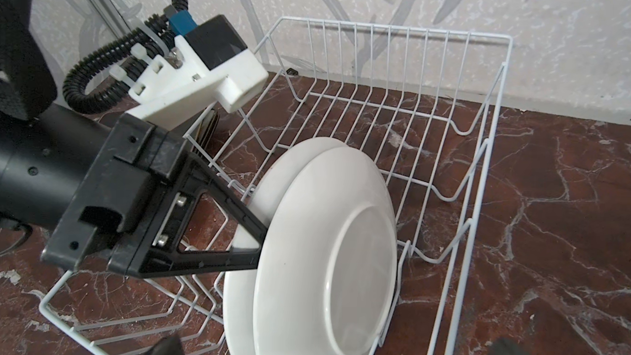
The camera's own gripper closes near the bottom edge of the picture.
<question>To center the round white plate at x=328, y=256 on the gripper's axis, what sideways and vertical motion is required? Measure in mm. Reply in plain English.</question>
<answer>The alignment correction needed for the round white plate at x=328, y=256 in the gripper's frame is 1mm right and 55mm down.</answer>
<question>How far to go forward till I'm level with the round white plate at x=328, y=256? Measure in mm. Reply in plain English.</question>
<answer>The axial distance from the jaws to the round white plate at x=328, y=256 is 104mm.</answer>
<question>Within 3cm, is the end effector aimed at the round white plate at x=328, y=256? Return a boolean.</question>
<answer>False</answer>
